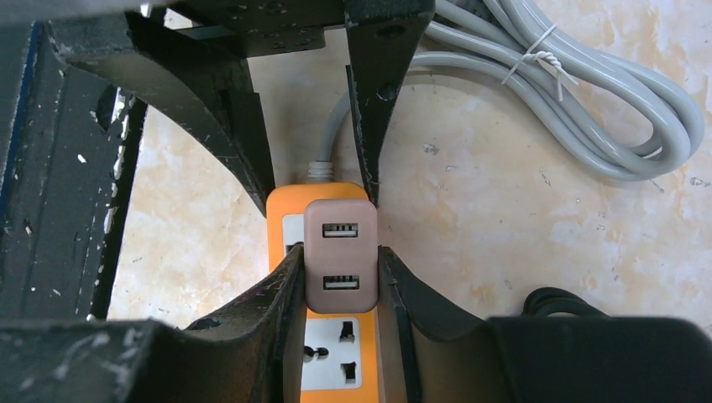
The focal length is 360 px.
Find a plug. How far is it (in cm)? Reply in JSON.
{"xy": [339, 218], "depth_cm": 12.4}
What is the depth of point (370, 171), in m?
0.162
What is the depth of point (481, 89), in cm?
20.0
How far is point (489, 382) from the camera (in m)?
0.039
